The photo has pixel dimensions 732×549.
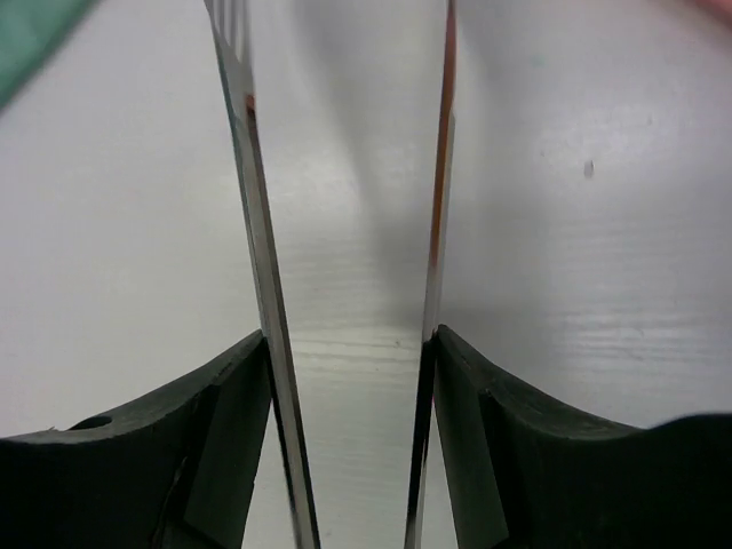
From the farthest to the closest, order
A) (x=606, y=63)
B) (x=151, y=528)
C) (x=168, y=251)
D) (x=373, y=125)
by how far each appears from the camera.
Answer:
(x=168, y=251), (x=373, y=125), (x=606, y=63), (x=151, y=528)

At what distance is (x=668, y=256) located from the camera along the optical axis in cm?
17.1

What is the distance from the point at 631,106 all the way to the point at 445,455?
5.70 inches

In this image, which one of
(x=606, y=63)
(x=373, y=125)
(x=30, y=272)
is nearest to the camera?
(x=606, y=63)

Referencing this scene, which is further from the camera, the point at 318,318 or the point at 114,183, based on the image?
the point at 114,183

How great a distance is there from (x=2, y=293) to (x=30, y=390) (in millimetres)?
64

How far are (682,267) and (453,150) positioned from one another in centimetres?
9.9

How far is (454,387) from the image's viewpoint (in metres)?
0.11

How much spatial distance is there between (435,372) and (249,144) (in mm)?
144

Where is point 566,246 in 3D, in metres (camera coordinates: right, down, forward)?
(0.080, -0.013, 0.182)

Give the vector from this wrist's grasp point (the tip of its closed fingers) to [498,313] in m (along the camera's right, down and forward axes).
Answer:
(0.061, -0.004, 0.044)

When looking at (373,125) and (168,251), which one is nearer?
(373,125)

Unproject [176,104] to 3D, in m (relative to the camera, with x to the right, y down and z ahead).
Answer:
(-0.097, -0.088, 0.227)

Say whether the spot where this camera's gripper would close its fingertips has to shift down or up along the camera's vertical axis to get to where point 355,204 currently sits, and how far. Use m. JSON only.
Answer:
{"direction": "up", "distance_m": 0.053}

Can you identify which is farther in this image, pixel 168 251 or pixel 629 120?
pixel 168 251

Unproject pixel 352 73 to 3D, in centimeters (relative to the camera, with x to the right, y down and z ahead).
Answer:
(-0.7, -9.0, 19.8)

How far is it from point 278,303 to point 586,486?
0.19 meters

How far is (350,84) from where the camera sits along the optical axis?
0.653 ft

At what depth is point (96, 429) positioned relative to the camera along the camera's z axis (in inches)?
2.70

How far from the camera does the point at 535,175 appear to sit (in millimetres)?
182

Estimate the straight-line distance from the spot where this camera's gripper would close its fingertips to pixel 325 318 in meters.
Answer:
0.07

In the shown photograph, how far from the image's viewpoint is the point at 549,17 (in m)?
0.17

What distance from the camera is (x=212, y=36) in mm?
216

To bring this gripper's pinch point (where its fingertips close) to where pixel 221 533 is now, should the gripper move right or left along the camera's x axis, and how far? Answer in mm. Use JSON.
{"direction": "left", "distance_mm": 26}

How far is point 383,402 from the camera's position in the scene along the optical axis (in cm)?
21.5

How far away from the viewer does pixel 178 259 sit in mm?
239

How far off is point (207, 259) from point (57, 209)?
10.5 centimetres
